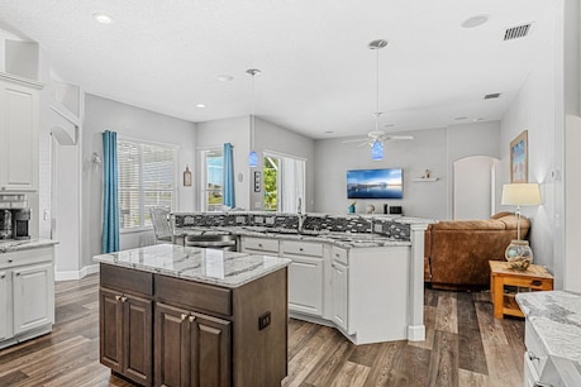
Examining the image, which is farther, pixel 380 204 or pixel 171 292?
pixel 380 204

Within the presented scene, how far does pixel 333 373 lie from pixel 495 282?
93.5 inches

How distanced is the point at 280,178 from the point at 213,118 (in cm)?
233

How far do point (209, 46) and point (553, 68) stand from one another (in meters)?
3.51

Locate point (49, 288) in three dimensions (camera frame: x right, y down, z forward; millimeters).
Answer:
(-2343, 929, 3028)

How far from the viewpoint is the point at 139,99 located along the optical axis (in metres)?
5.46

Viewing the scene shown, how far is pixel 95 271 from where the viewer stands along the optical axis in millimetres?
5111

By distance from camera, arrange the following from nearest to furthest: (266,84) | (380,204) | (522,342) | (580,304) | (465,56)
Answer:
(580,304)
(522,342)
(465,56)
(266,84)
(380,204)

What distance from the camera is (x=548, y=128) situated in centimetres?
417

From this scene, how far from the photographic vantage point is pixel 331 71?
453 centimetres

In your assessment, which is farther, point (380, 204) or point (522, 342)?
point (380, 204)

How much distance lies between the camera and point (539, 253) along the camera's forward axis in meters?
4.52

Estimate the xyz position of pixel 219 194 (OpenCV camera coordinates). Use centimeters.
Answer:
(-157, 2, 720)

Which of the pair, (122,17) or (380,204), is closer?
(122,17)

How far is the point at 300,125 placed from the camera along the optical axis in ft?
26.1

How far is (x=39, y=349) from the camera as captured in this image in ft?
8.88

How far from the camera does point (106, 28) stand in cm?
311

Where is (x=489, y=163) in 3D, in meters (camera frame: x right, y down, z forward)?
(4.56, -0.69, 8.47)

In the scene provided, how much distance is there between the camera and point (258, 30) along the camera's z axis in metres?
3.33

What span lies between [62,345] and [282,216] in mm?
2645

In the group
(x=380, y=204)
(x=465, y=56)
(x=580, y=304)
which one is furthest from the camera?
(x=380, y=204)

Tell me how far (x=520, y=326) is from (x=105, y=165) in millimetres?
5823

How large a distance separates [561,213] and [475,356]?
149cm
